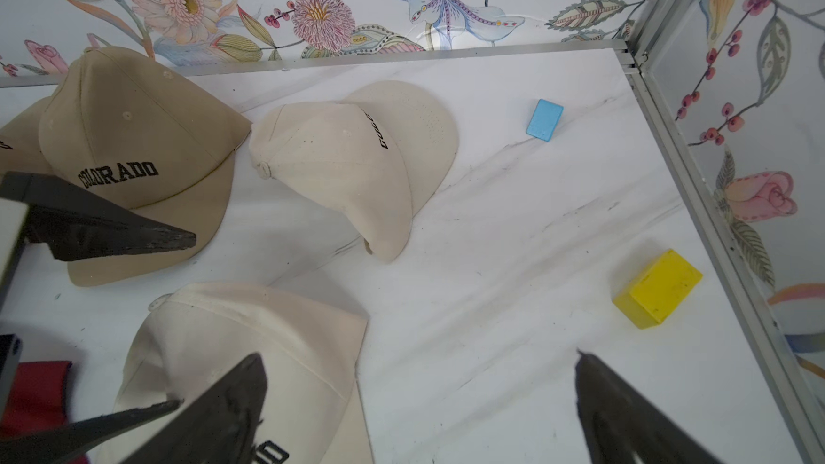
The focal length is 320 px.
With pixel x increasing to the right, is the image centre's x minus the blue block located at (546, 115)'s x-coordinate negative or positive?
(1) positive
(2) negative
(2) negative
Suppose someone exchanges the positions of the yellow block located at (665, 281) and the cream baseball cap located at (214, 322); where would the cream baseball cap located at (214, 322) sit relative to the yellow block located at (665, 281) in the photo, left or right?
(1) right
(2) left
(1) right
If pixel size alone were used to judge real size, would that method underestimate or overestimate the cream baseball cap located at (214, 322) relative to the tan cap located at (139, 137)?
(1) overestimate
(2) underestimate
(1) overestimate
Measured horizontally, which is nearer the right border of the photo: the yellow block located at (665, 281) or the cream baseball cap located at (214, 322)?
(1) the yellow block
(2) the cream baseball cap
(1) the yellow block
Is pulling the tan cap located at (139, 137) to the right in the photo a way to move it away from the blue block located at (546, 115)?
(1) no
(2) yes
(1) no
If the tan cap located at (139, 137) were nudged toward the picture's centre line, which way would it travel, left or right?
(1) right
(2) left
(1) right
